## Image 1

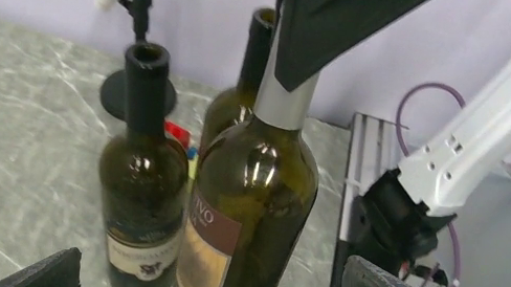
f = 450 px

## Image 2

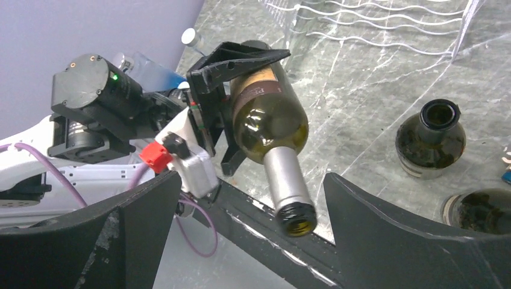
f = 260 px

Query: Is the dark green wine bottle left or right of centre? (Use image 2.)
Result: right
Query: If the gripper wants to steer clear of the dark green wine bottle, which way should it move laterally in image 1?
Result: right
